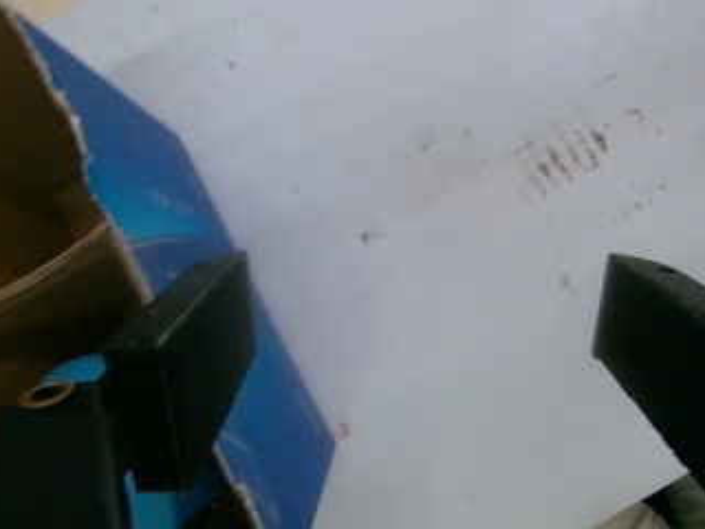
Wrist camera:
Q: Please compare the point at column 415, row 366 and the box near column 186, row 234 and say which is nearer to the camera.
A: box near column 186, row 234
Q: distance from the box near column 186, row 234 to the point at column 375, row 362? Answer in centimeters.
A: 15.7
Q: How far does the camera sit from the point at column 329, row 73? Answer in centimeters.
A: 34.1
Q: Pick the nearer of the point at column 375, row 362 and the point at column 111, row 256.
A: point at column 111, row 256
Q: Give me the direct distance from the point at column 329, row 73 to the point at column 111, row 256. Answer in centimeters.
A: 20.7
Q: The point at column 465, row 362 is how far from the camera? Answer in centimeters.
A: 33.3
